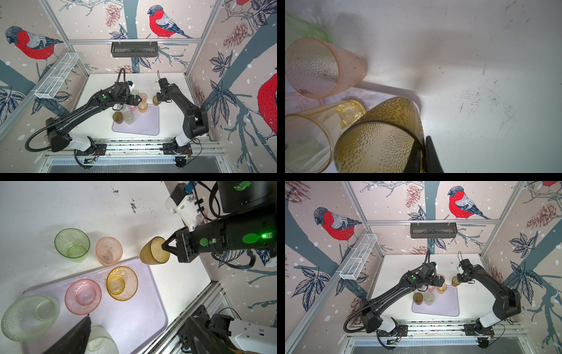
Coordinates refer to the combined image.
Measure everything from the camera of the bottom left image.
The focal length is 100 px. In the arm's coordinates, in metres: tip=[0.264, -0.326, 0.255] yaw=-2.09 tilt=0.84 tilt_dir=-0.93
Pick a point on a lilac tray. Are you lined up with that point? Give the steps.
Lilac tray: at (131, 315)
Going straight down, the gripper lands at: (104, 304)
Gap right in the picture ~ 0.090 m
Gap up in the picture ~ -0.037 m
Picture right, in the arm's axes = (cos(yaw), sin(yaw)) = (cos(-2.09), sin(-2.09)) = (-0.496, -0.868)
Picture up, in the arm's axes = (-sin(yaw), cos(yaw)) = (0.868, -0.496)
Move = gap right * picture right + gap up * picture up = 0.090 * (-0.496, -0.868) + (-0.037) * (0.868, -0.496) = (-0.077, -0.060) m
New position = tip + move = (0.264, -0.326) + (-0.077, -0.060) = (0.187, -0.386) m
Distance to move = sqrt((-0.077)**2 + (-0.060)**2) = 0.098 m
Lined up (within 0.02 m)? 0.098 >= 0.02, so no
